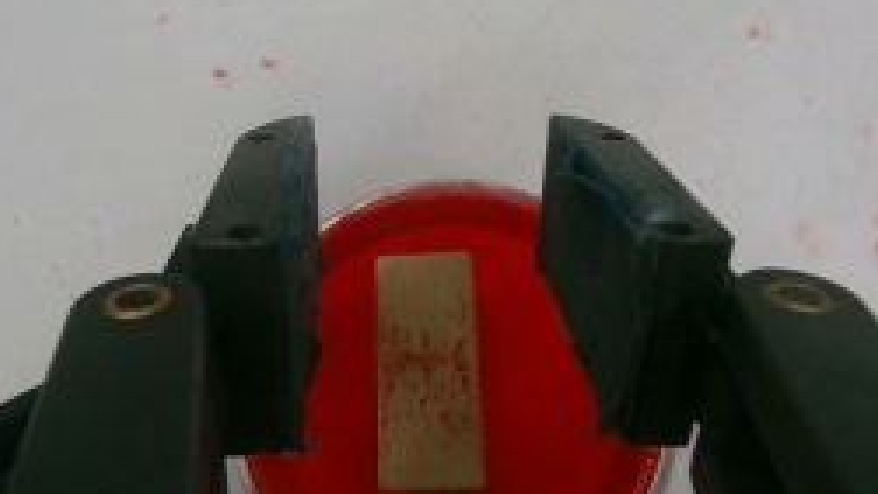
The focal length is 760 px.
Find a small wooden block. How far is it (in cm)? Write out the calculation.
Location: (432, 425)
Opposite edges: (432, 257), (432, 488)
Apparent size = 488 − 257 = 231 px
True size ≈ 3.4 cm
Depth = focal length × true size ÷ apparent size = 760 × 3.4 ÷ 231 = 11.2 cm
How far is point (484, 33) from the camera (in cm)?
17.4
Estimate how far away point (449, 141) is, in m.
0.17
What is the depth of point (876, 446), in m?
0.06
